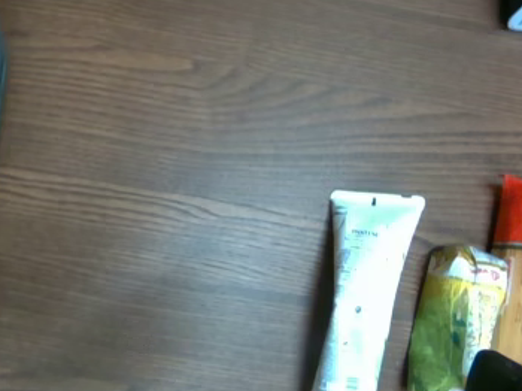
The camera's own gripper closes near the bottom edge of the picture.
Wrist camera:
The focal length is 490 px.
For the fingertips to be even with the tube seen at (375, 217), the arm must advance 28.2 centimeters.
Relative to my fingers, the tube seen at (375, 217) is on my right.
